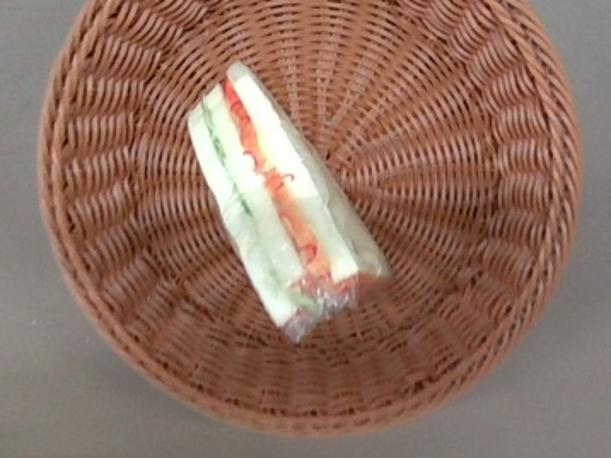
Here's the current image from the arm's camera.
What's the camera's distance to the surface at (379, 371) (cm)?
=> The surface at (379, 371) sits about 40.2 cm away.
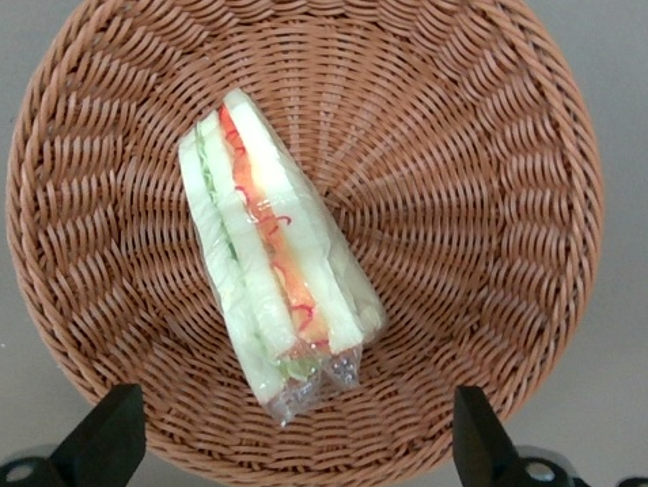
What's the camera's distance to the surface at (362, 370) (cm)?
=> The surface at (362, 370) sits about 31.8 cm away.
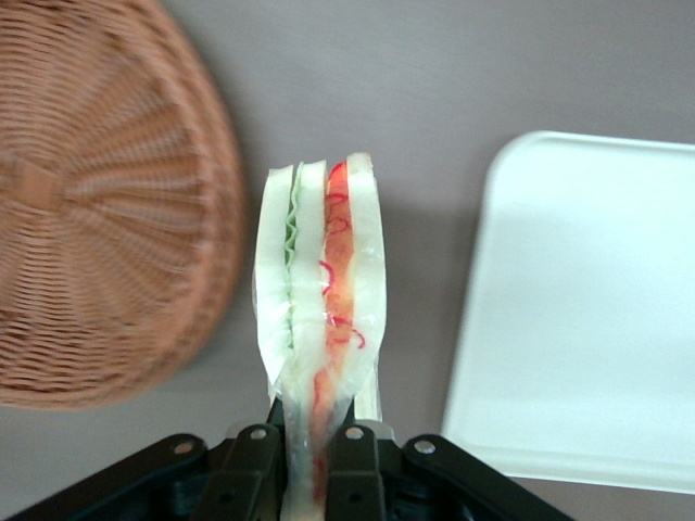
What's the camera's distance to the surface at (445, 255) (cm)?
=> The surface at (445, 255) sits about 29.9 cm away.
